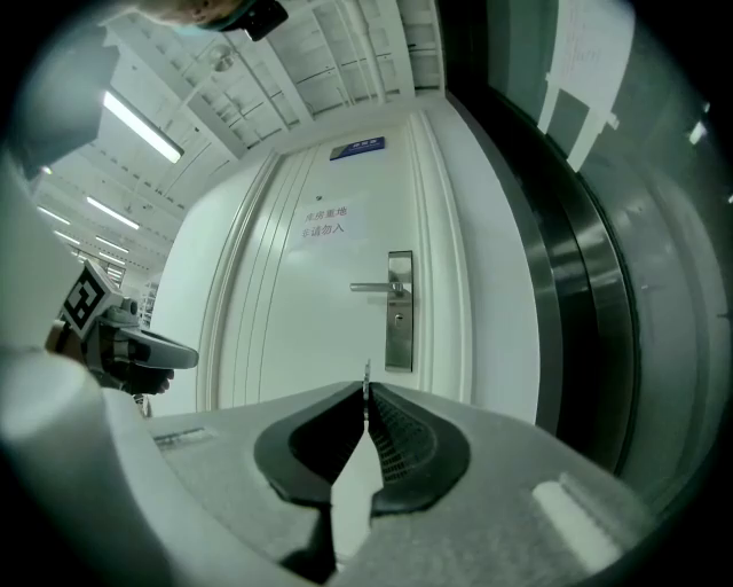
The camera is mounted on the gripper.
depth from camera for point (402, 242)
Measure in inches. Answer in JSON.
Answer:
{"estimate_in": 20.1}
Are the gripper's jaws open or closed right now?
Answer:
The jaws are nearly closed, with their tips together around something thin.
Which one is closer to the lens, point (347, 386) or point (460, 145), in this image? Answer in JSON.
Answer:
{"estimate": "point (347, 386)"}
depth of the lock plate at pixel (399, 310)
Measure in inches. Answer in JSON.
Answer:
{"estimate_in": 17.7}
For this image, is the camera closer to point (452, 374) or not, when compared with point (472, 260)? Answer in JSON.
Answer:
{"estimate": true}
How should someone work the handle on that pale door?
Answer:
Press the lever down gently.
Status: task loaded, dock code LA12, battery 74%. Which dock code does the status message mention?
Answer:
The dock code is LA12.
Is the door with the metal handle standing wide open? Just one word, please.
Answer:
No
